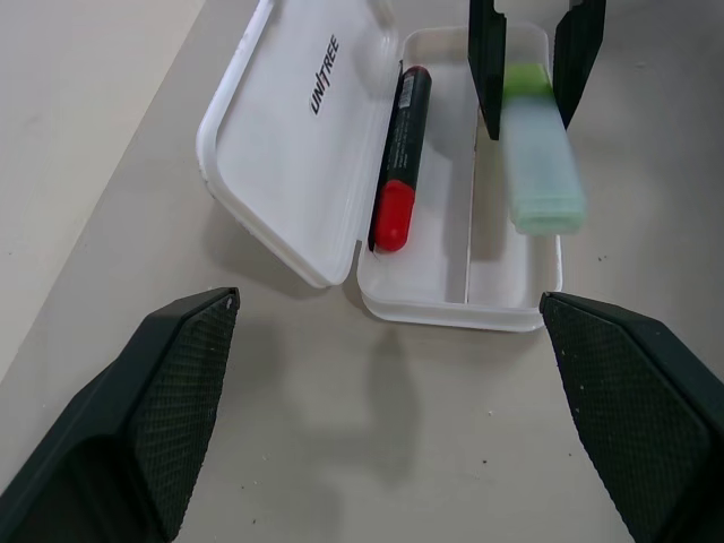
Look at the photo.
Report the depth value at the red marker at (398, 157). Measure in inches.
8.6 in
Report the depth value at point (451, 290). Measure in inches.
7.6 in
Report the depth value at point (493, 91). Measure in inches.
7.2 in
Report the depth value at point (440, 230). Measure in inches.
8.3 in
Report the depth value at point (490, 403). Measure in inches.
6.6 in
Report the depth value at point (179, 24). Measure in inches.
14.2 in
